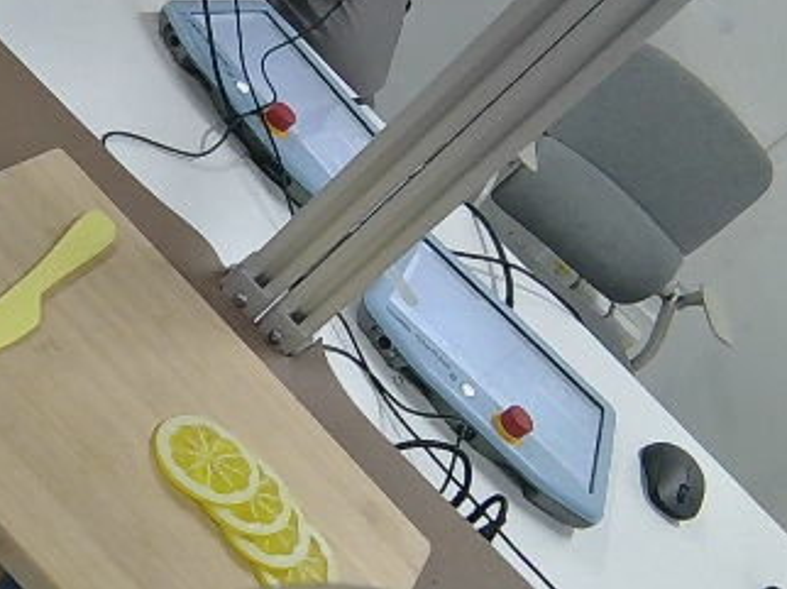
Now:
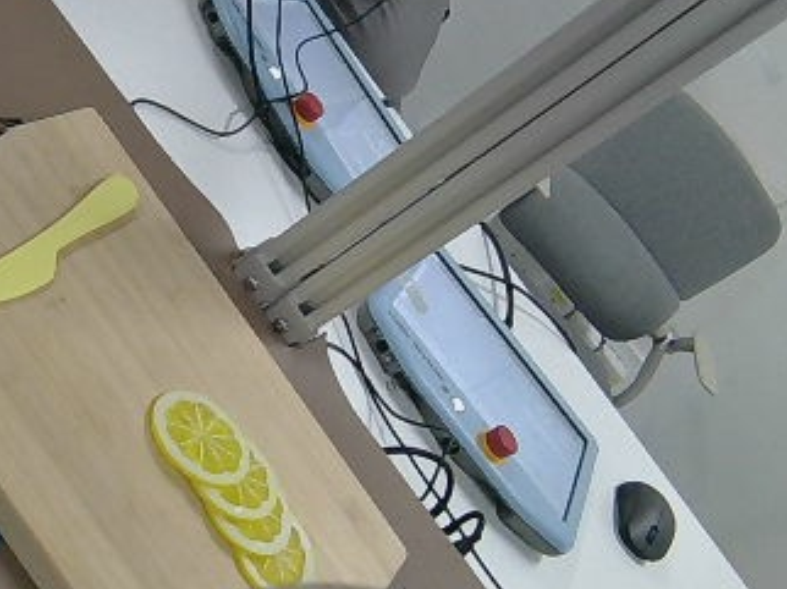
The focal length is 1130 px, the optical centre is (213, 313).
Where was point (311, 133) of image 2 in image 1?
[286, 141]
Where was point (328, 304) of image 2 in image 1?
[320, 309]
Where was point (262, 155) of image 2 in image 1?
[241, 170]
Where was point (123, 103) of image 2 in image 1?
[92, 140]
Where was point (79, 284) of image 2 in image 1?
[67, 324]
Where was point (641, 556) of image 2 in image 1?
[674, 515]
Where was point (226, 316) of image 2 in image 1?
[218, 336]
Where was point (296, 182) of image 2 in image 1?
[278, 191]
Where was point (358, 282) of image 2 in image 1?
[347, 282]
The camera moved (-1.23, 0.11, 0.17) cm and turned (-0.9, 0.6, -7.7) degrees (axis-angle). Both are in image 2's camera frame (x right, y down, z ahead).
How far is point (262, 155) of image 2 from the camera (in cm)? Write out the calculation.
Same point in image 1: (241, 170)
Lens distortion: small
With the camera's turn undone = (241, 170) rotated by (0.9, -0.6, 7.7) degrees = (249, 156)
Disparity in x = 249 - 262 = -13 px
Pixels from centre = 249 - 213 = 36 px
Depth = (focal length * move right - pixels from centre * move ahead) / disparity = (1130 * (-1.23) - 36 * 0.17) / (-13) = (-1389.9 - 6.12) / (-13) = -1396.02 / (-13) = 107.4 cm
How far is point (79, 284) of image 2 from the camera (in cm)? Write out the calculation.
Same point in image 1: (67, 324)
Lens distortion: small
With the camera's turn undone = (67, 324) rotated by (0.9, -0.6, 7.7) degrees = (56, 286)
Disparity in x = 56 - 79 = -23 px
Pixels from centre = 56 - 213 = -157 px
Depth = (focal length * move right - pixels from centre * move ahead) / disparity = (1130 * (-1.23) - (-157) * 0.17) / (-23) = (-1389.9 - (-26.69)) / (-23) = -1363.21 / (-23) = 59.3 cm
